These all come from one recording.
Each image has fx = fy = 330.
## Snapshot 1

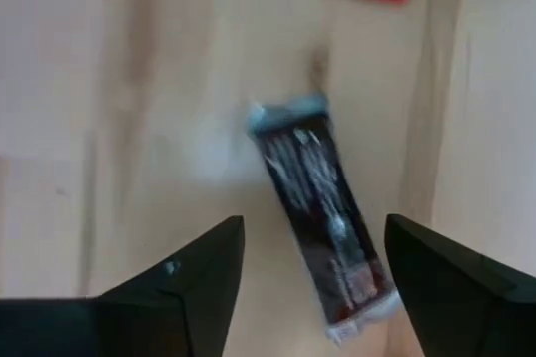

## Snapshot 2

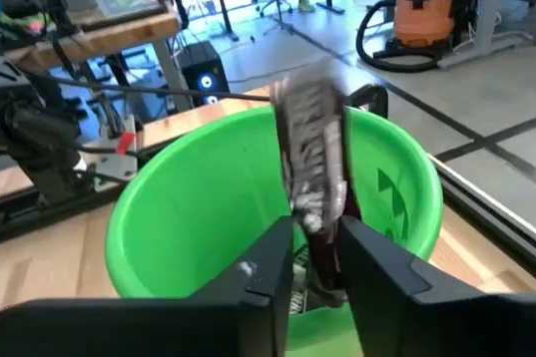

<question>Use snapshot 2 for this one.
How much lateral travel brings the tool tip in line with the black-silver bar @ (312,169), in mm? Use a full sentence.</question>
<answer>To be in line with the black-silver bar @ (312,169), the fingertips should slide 4 millimetres to the left.</answer>
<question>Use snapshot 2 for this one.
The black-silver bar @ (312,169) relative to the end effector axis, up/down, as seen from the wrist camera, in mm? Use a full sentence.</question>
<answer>To bring the jaws onto the black-silver bar @ (312,169) vertically in the wrist view, the gripper should travel 21 millimetres up.</answer>
